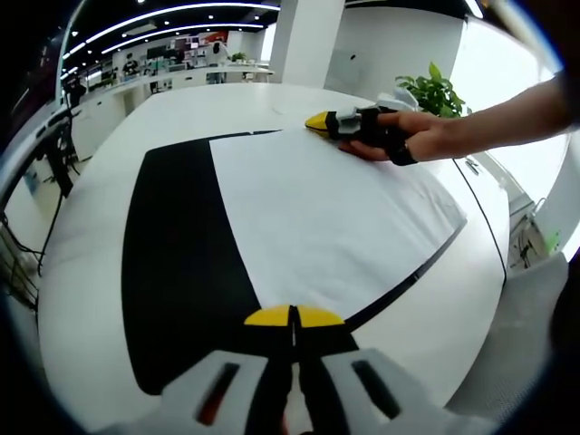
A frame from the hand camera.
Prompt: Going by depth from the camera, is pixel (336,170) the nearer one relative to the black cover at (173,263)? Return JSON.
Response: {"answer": false}

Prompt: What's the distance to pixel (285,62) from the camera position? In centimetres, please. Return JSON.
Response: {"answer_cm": 199.9}

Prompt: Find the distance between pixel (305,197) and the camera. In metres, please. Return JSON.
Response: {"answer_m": 0.202}

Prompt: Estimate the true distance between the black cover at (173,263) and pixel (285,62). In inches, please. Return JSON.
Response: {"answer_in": 112.8}

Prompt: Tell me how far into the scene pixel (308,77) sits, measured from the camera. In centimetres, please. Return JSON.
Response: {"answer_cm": 230.6}

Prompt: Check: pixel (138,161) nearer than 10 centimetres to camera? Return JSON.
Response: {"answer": false}

